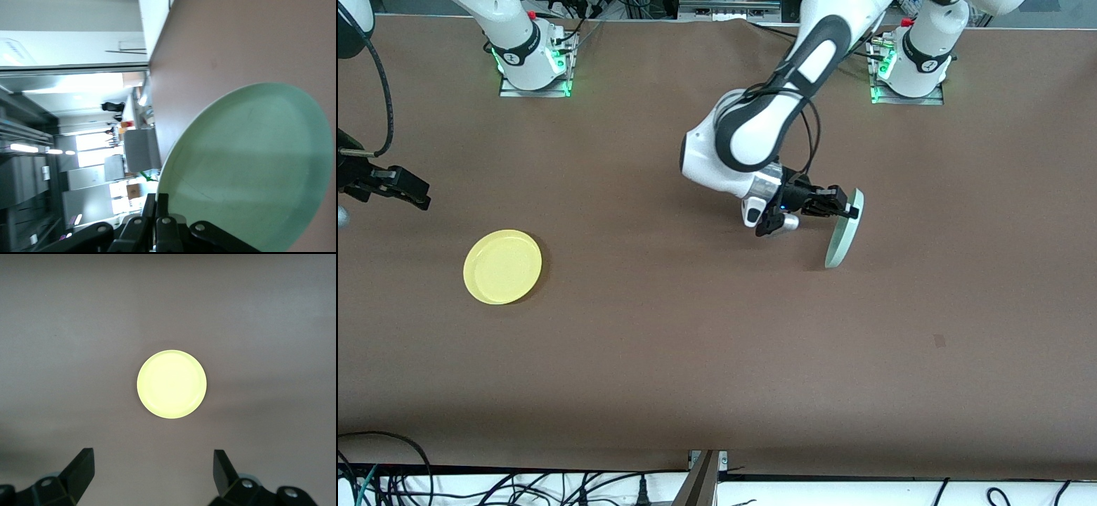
Measure the straight-line distance from pixel (218, 349) to pixel (325, 427). Report lengths in millimetres. A rough figure will do. Leave out the unit. Answer: 387
Tell me how far into the scene the yellow plate near (171, 383) sits, measured from the camera. Report lengths in millimetres. A rough figure will do. Leave out the unit. Answer: 548
What's the camera's distance to pixel (325, 427) (millimetres)? A rough figure will do. Leave out the unit. Answer: 579
Please tell me the depth of pixel (218, 349) as seen from the camera. Report lengths in millimetres. A rough figure will do. Leave out the unit. Answer: 545
Could you estimate how far pixel (281, 467) is from the camera (millimetres)? A rough figure will do. Leave out the unit. Answer: 592
In three-dimensional space, how far apart are the yellow plate near (171, 383) and pixel (57, 362) (millimetres)? A rough figure will do. Leave out the unit. Answer: 311
In three-dimensional space, how far apart are pixel (92, 396) and pixel (10, 300) (millimetres)? A rough figure will do. Leave out the unit. Answer: 320
